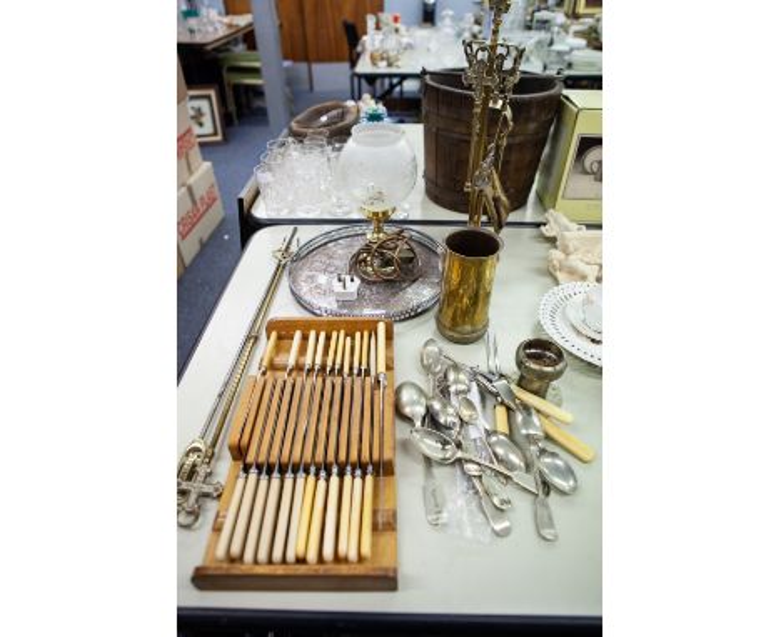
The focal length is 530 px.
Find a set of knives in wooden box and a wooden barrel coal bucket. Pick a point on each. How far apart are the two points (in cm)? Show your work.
Set of knives in wooden box: at (312, 462), depth: about 67.1 cm
Wooden barrel coal bucket: at (459, 132), depth: about 112.0 cm
Offset in the image plane: about 62.6 cm
Depth offset = 112.0 - 67.1 = 44.9 cm
Distance = sqrt(offset in the image plane^2 + depth offset^2) = sqrt(62.6^2 + 44.9^2) = 77.0 cm
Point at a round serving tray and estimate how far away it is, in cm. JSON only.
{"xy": [369, 295], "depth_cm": 98.8}
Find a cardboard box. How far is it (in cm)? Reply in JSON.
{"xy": [574, 159], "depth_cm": 115.9}
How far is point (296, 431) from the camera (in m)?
0.702
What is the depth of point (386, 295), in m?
0.986
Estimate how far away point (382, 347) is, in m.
0.829
